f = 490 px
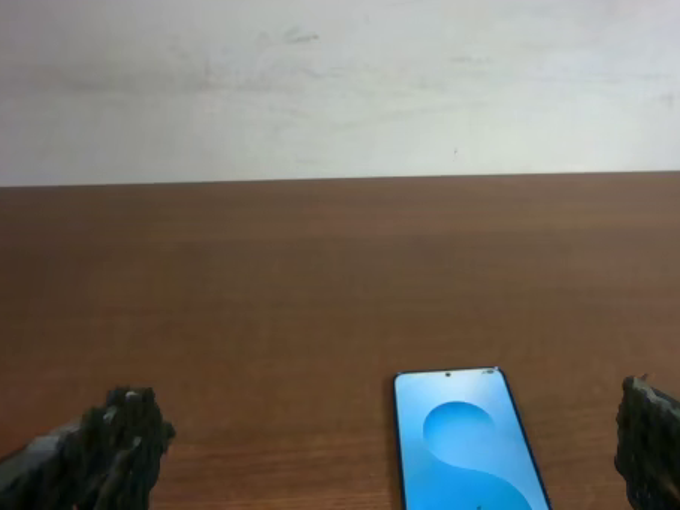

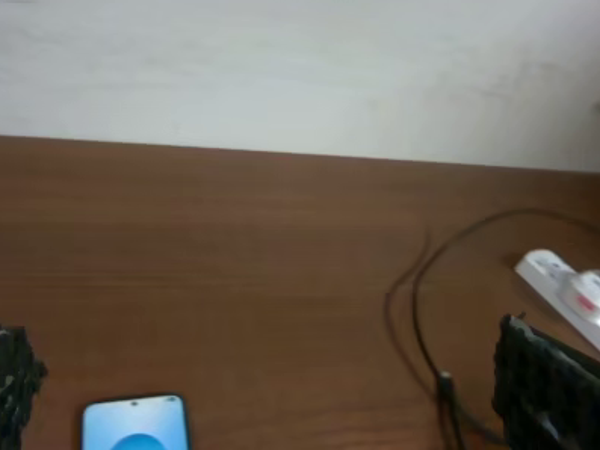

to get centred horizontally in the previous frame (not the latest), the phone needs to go left.
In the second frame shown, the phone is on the left.
